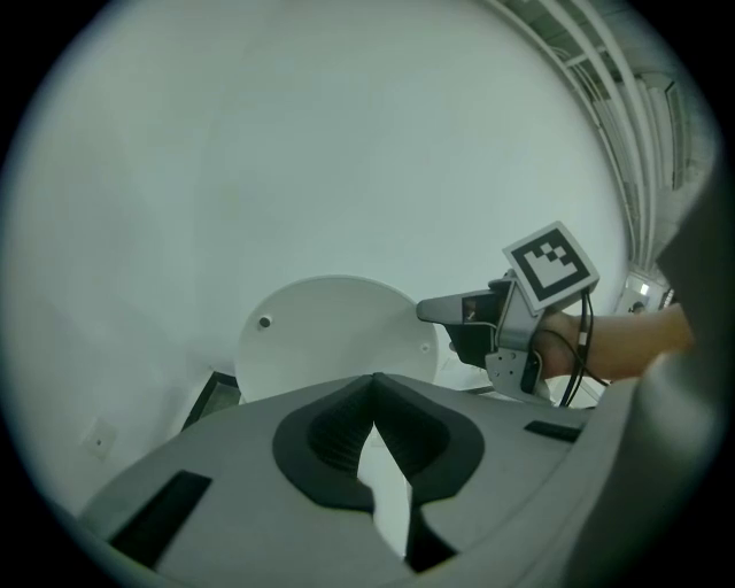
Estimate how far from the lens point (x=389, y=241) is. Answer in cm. Its depth is about 54.2 centimetres.
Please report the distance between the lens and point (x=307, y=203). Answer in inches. About 18.1 inches from the camera.
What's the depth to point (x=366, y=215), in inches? 19.7 inches, roughly.
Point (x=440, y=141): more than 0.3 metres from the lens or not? yes
